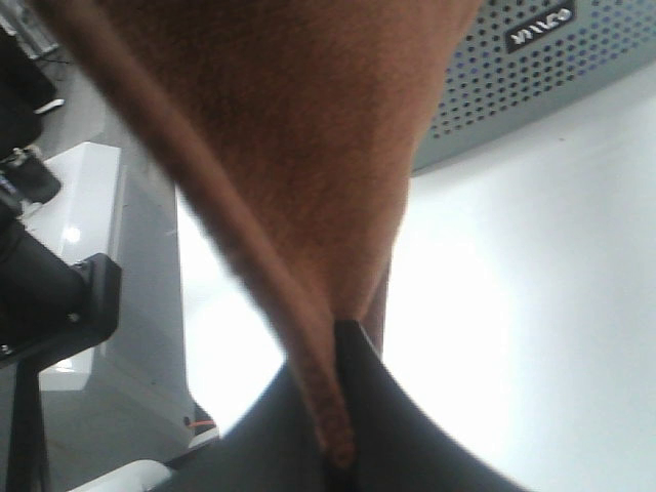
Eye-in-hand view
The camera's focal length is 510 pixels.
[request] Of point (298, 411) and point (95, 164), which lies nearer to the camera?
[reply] Point (298, 411).
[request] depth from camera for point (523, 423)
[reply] Approximately 0.324m.
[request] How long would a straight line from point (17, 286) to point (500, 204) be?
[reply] Approximately 0.396m.
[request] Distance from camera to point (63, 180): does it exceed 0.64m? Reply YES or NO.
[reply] YES.
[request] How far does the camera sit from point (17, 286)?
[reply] Approximately 0.421m.
